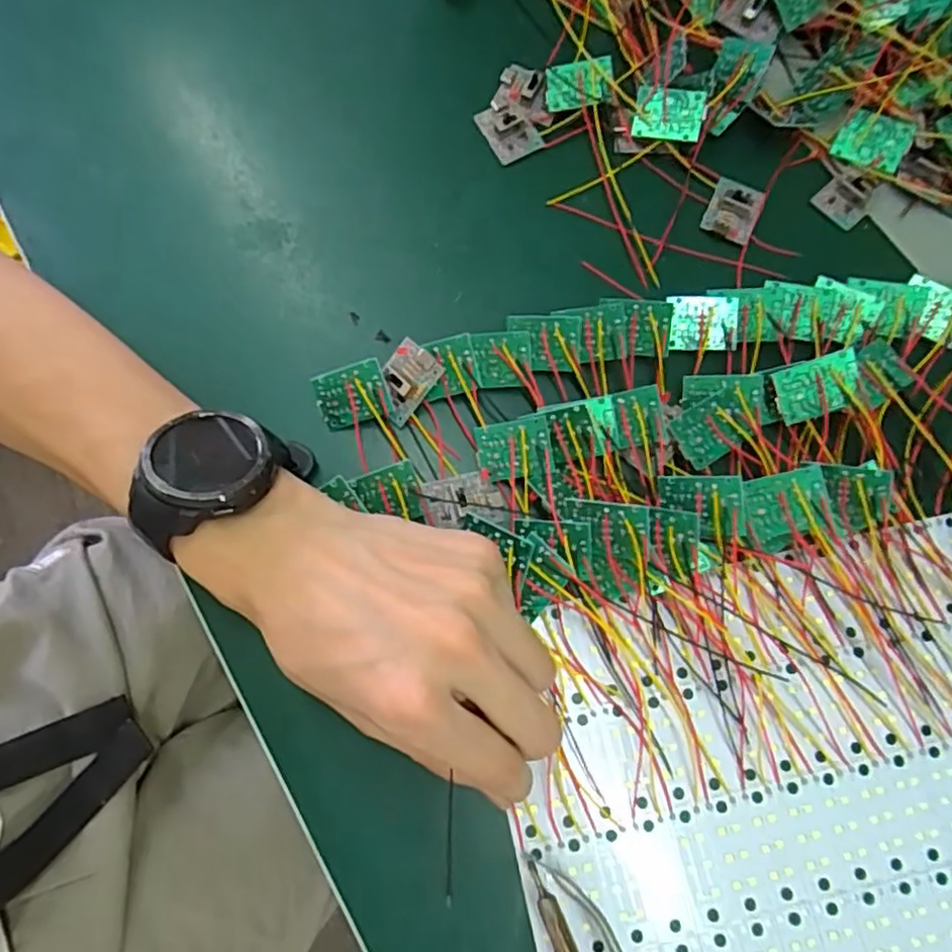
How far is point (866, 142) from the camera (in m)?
0.35
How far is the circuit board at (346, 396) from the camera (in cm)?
30.2
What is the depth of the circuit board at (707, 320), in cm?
31.7
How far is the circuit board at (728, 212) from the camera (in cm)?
34.2
